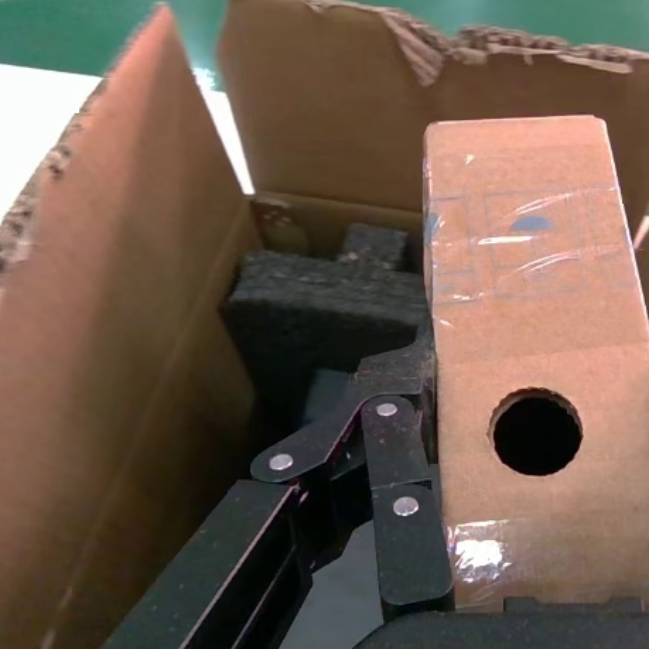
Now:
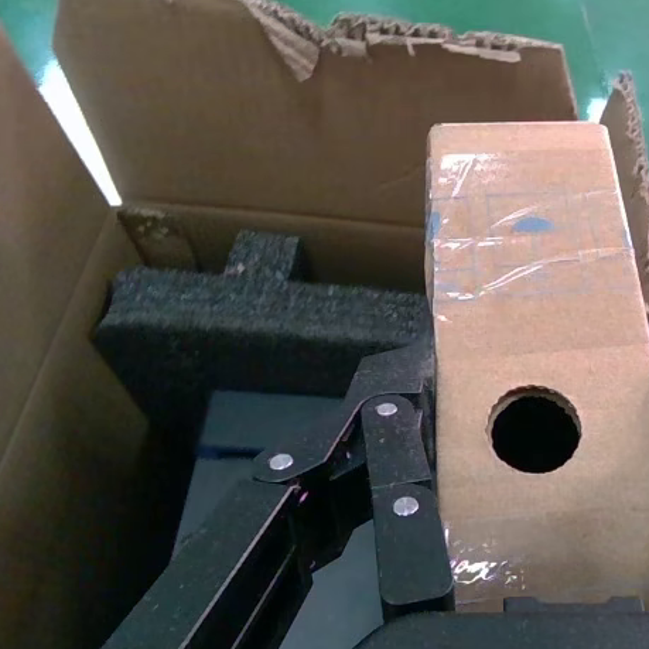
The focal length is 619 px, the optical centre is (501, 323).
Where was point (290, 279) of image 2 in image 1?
[396, 269]
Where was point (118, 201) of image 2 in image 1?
[251, 191]
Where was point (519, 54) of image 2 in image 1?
[630, 66]
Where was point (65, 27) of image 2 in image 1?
[229, 35]
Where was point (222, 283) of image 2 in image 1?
[336, 269]
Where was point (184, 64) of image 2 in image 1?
[323, 69]
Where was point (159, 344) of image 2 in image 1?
[277, 321]
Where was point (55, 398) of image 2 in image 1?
[189, 361]
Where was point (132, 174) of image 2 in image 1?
[266, 168]
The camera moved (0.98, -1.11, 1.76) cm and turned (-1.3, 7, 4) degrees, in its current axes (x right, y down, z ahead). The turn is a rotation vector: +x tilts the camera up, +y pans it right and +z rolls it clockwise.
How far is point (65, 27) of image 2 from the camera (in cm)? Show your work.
Same point in image 1: (229, 35)
Lens distortion: small
Without the rotation = (229, 35) rotated by (1.3, -7, -4) degrees = (107, 22)
Parallax in x = 107 - 65 = 42 px
Pixels from centre = 107 - 501 = -394 px
Depth = (focal length * move right - pixels from centre * move ahead) / parallax = (619 * 0.98 - (-394) * 1.76) / 42 = (606.62 - (-693.44)) / 42 = 1300.06 / 42 = 31.0 cm
